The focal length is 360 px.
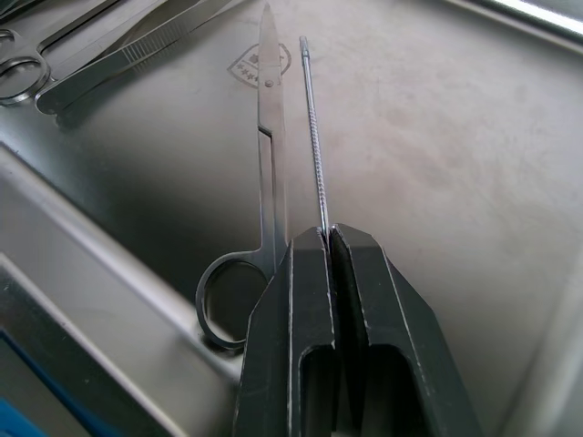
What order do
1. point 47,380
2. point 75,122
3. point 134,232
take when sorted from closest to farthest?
point 47,380, point 134,232, point 75,122

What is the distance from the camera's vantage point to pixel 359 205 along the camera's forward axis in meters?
0.116

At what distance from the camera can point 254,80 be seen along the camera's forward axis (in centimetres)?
14.0

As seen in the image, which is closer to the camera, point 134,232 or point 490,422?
point 490,422

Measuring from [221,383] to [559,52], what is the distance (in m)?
0.178

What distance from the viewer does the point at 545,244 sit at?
0.107 m

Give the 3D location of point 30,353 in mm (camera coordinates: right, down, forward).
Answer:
(-68, 36, 91)

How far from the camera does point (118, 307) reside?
97mm

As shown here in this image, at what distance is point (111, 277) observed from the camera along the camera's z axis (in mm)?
102

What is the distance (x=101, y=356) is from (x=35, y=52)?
14.1 centimetres

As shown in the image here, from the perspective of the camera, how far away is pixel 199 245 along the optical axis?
0.105 metres

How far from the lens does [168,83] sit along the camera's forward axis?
0.143 meters

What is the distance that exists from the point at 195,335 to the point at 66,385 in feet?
0.107

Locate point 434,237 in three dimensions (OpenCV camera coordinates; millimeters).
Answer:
(44, 7, 111)

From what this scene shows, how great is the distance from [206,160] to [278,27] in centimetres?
7.5

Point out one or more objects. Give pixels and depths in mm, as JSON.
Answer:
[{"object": "thin rod-like instrument", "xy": [315, 139], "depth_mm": 128}]

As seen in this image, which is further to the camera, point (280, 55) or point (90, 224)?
point (280, 55)

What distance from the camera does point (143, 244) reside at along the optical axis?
107 mm
